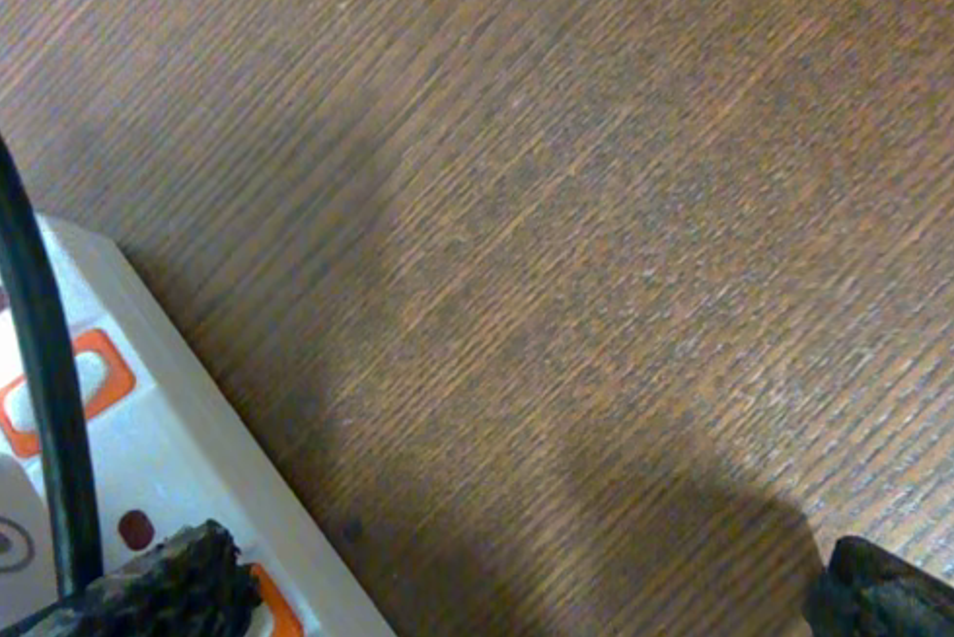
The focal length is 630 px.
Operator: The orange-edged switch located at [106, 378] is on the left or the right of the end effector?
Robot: left
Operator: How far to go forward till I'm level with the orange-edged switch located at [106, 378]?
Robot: around 27 millimetres
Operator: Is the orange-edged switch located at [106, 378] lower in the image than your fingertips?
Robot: no
